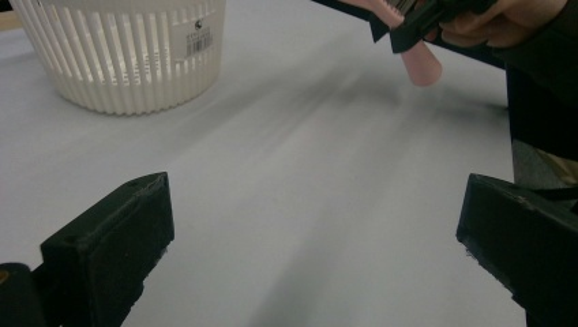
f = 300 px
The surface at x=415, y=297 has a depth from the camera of 7 inches.
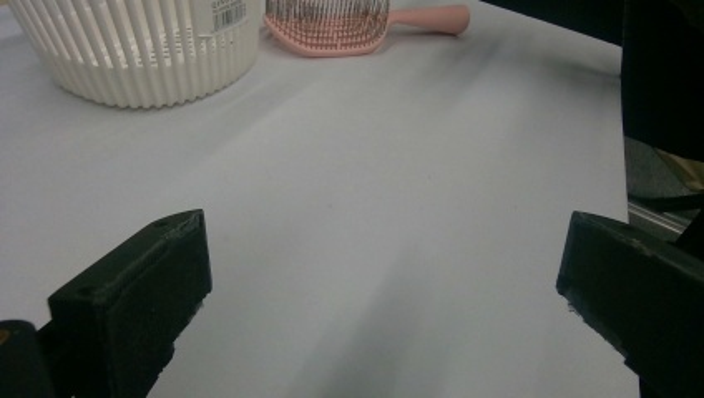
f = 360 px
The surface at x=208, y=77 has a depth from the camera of 10 inches.
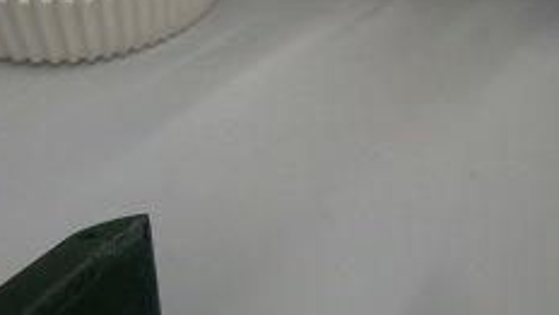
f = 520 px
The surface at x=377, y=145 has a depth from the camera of 9 inches.
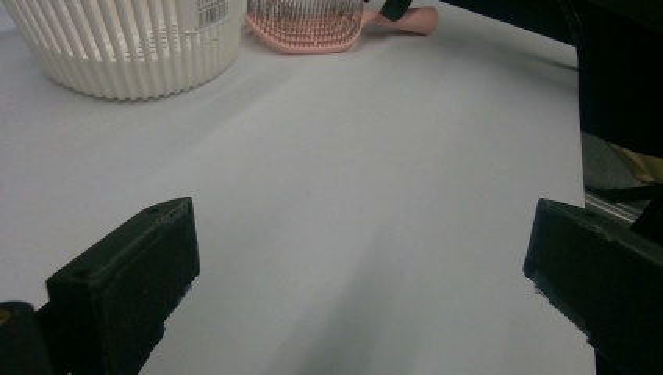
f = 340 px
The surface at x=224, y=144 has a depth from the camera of 9 inches.
